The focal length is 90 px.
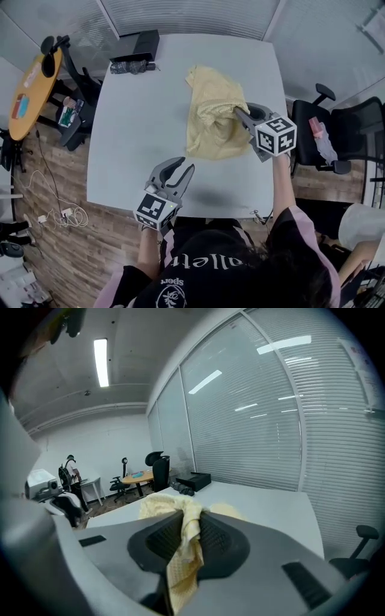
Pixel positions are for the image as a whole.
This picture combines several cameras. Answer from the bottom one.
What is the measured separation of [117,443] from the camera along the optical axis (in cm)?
226.4

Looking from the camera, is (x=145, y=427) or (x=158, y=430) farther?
(x=145, y=427)

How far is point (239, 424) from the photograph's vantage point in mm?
625

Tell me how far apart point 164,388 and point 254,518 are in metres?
2.14

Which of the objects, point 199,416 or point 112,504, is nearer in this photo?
point 199,416

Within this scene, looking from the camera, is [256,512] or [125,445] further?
[125,445]

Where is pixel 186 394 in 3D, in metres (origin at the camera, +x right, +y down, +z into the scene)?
(-0.092, -0.901, 1.014)

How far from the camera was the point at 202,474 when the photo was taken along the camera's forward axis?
799mm

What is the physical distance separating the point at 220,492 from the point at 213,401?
31.06 inches

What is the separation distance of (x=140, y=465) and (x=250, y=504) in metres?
3.02

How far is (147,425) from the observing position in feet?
8.88

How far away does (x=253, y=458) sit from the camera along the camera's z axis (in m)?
0.59

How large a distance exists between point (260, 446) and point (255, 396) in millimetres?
351

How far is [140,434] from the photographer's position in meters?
2.62

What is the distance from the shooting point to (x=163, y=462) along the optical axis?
981mm

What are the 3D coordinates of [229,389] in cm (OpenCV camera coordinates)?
(29.8, -60.1, 58.8)

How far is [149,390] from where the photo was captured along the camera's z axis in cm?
203.5

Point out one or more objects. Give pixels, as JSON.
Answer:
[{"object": "cloth", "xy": [186, 548]}]
